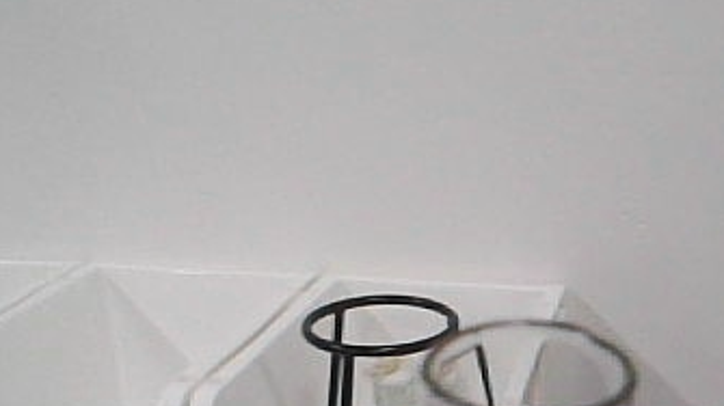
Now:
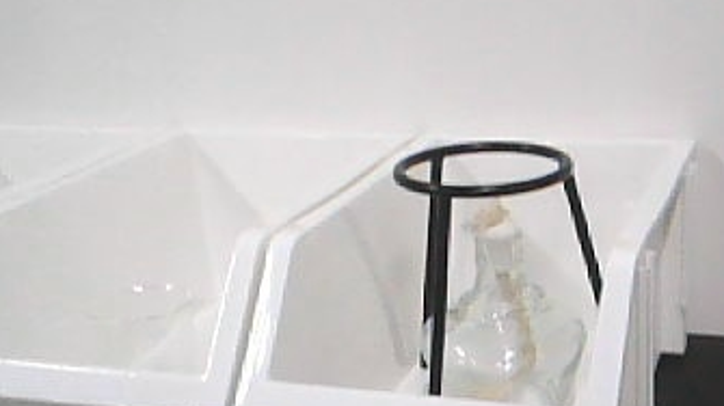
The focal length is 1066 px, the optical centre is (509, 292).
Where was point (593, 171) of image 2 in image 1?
[476, 313]
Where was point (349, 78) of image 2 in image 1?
[256, 223]
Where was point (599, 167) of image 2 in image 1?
[482, 309]
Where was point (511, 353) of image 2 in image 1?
out of view
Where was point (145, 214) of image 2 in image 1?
[63, 348]
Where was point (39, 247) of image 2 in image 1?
out of view
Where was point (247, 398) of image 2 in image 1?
out of view
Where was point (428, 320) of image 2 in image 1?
out of view
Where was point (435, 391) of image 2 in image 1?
out of view
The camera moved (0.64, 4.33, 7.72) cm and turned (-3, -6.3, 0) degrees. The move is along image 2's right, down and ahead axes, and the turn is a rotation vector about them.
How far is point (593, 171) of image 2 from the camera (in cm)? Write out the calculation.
Same point in image 1: (476, 313)
Lens distortion: small
With the camera's turn undone = (476, 313) rotated by (3, 6.3, 0) degrees = (593, 257)
Shift in y = 257 - 171 = 86 px
Pixels from centre = 257 - 292 = -35 px
Depth = (focal length * move down - pixels from centre * move ahead) / shift = (1066 * 4.33 - (-35) * 7.72) / 86 = (4615.78 - (-270.2)) / 86 = 4885.98 / 86 = 56.8 cm
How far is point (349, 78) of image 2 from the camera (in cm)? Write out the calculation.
Same point in image 1: (256, 223)
Lens distortion: small
With the camera's turn undone = (256, 223) rotated by (3, 6.3, 0) degrees = (376, 169)
Shift in y = 169 - 78 = 91 px
Pixels from centre = 169 - 292 = -123 px
Depth = (focal length * move down - pixels from centre * move ahead) / shift = (1066 * 4.33 - (-123) * 7.72) / 91 = (4615.78 - (-949.56)) / 91 = 5565.34 / 91 = 61.2 cm
